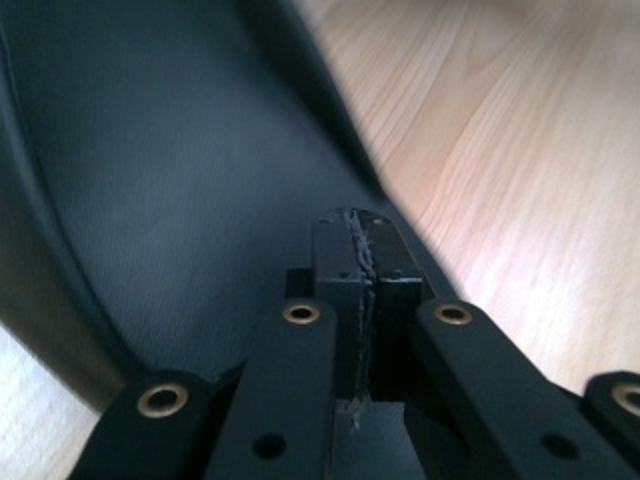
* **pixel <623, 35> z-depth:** 0.232 metres
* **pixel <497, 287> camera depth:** 0.161 metres
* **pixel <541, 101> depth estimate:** 0.198 metres
